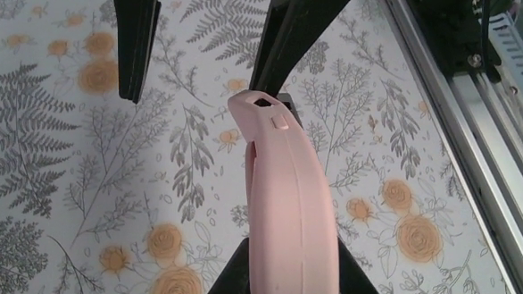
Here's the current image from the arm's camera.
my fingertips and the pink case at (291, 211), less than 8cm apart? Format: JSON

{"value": true}

